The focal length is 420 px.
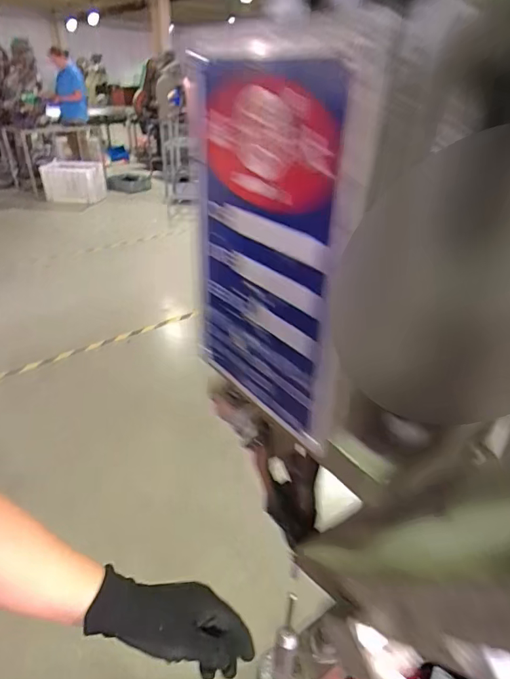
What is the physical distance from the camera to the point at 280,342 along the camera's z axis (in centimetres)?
13.4

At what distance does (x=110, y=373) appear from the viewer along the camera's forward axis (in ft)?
8.66

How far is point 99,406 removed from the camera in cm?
271.5

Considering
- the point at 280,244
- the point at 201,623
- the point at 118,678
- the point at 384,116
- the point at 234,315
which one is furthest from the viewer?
the point at 118,678

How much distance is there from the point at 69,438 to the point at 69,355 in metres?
0.61

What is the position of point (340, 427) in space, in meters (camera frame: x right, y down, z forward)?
(0.026, 0.026, 0.127)

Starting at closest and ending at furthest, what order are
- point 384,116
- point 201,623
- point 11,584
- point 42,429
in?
point 384,116 < point 11,584 < point 201,623 < point 42,429

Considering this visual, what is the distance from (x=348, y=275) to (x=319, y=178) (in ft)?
0.08

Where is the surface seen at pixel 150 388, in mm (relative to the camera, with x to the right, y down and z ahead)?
(-673, 319, 2728)

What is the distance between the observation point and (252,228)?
0.417 ft

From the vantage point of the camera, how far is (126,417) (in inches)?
107.53

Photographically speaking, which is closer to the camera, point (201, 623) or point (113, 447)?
point (201, 623)

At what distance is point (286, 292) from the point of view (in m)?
0.12

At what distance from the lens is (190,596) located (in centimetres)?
41.0

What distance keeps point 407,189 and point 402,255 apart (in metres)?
0.02

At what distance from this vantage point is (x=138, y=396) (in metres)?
2.73

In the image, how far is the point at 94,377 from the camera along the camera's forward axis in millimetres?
2635

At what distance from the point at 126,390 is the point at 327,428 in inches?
107.16

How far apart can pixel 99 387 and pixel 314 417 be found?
8.936 ft

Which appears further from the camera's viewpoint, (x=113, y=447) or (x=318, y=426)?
(x=113, y=447)

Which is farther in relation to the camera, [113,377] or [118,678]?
[113,377]

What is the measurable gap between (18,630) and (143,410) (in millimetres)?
1610

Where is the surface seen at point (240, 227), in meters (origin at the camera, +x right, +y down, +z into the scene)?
(-0.005, -0.035, 0.132)
